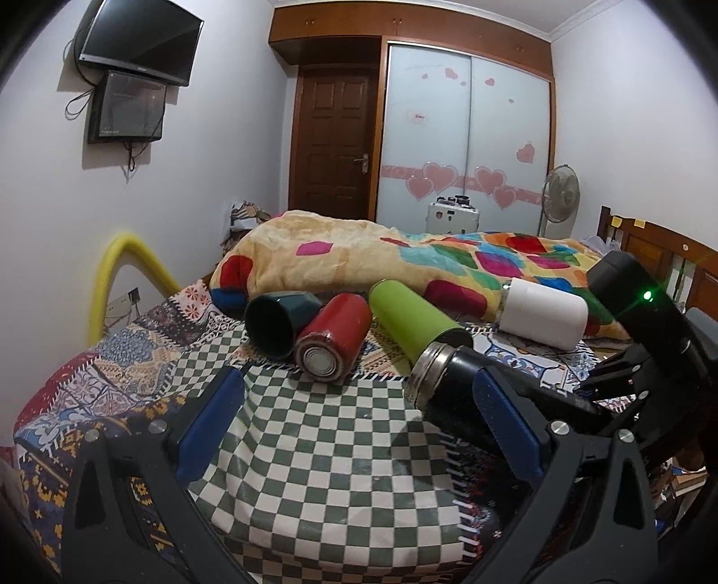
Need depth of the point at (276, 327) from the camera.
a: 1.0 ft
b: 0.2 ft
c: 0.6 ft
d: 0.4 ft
a
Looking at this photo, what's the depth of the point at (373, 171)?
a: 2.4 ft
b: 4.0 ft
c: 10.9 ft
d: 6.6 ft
d
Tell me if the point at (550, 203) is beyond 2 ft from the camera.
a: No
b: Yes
b
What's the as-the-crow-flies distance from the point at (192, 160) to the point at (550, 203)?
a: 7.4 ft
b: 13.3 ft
a
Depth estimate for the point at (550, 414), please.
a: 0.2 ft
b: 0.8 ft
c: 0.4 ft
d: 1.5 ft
c
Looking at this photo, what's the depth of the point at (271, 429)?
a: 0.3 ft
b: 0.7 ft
b
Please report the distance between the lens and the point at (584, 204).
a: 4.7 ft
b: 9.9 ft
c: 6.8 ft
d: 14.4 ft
a
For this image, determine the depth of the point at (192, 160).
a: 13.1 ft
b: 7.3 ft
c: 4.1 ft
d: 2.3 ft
c
